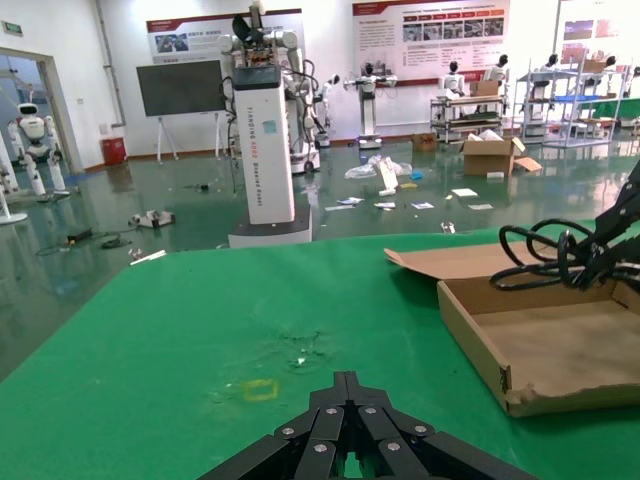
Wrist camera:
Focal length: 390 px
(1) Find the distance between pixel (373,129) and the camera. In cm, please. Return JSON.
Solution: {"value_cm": 594.2}
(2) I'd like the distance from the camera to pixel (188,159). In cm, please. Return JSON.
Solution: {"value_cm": 621.7}
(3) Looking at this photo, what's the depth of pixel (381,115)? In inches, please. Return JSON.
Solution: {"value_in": 238.7}
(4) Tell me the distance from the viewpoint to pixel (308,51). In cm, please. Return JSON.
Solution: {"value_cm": 578.1}
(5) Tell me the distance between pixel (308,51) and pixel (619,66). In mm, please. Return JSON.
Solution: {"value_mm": 4129}
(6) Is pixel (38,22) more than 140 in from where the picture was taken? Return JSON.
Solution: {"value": true}
